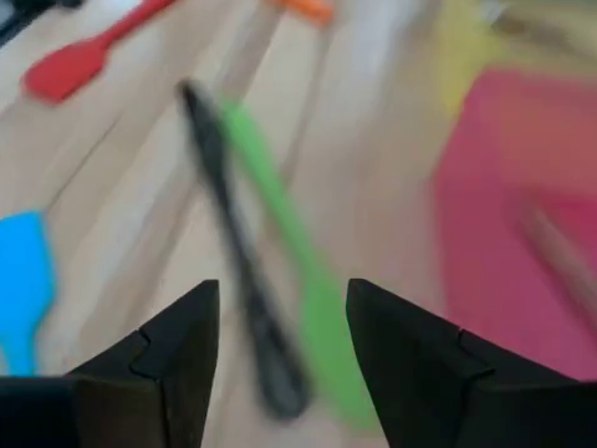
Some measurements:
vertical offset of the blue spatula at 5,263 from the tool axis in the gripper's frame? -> Down by 2.7 cm
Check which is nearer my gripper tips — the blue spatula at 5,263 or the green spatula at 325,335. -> The green spatula
